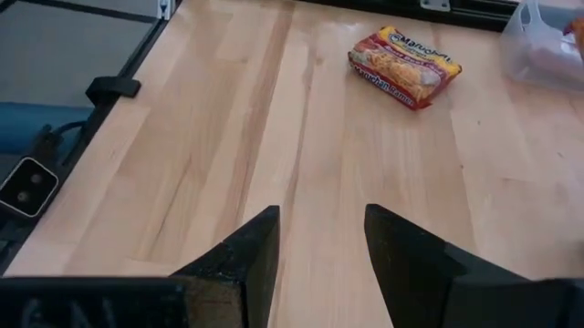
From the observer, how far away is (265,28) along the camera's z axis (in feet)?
1.479

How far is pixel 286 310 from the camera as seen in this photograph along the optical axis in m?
0.245

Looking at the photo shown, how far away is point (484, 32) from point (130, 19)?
6.442 ft

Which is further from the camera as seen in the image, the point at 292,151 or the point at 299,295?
the point at 292,151

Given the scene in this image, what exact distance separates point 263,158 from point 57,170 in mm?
200

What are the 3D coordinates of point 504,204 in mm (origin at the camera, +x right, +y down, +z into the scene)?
(228, 42, 317)

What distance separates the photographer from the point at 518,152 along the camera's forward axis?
358 mm

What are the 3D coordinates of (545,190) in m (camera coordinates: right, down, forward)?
(0.284, 0.028, 0.330)

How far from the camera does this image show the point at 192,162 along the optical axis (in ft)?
1.029

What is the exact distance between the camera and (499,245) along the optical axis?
0.291 meters

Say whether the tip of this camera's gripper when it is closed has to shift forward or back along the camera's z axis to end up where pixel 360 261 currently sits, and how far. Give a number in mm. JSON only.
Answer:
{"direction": "forward", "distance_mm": 163}

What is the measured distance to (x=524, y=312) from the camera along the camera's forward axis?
4.2cm

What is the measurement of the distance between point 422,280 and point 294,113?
31.0 centimetres

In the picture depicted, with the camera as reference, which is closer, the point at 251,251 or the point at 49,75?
the point at 251,251

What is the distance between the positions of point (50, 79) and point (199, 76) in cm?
157.5

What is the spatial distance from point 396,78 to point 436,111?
0.070m

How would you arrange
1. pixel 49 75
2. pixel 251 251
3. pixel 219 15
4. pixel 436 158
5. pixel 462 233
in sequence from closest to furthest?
pixel 251 251
pixel 462 233
pixel 436 158
pixel 219 15
pixel 49 75

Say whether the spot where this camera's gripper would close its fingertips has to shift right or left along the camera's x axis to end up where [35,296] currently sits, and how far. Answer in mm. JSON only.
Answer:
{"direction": "left", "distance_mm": 42}

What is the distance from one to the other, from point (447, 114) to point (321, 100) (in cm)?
16.6

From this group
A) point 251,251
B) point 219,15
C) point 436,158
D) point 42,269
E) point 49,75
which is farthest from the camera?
point 49,75

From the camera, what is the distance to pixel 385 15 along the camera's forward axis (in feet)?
1.633

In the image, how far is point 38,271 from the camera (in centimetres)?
24.5

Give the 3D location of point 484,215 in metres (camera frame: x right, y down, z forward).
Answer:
(0.200, 0.052, 0.308)

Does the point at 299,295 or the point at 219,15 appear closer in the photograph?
the point at 299,295

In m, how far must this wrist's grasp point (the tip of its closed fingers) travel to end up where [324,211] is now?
0.190

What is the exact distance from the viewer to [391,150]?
13.56 inches

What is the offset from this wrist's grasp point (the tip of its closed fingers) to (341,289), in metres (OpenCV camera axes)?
(0.032, 0.090, 0.149)
